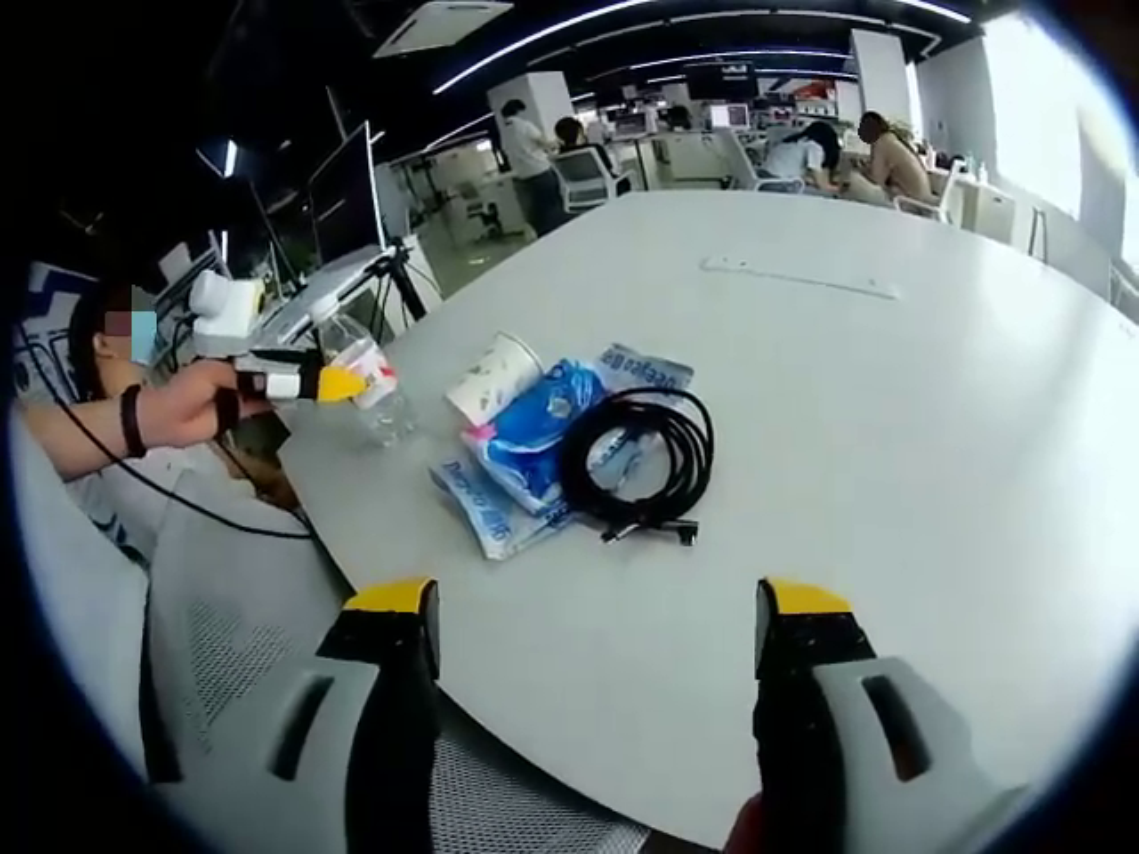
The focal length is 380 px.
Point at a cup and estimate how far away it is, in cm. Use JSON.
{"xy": [484, 378], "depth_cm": 31.7}
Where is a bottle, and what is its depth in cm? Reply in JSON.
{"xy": [385, 415], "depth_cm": 33.4}
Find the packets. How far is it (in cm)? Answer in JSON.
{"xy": [516, 463], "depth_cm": 26.8}
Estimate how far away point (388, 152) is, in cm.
386.2
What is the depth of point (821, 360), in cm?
30.5
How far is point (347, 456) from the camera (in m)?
0.376
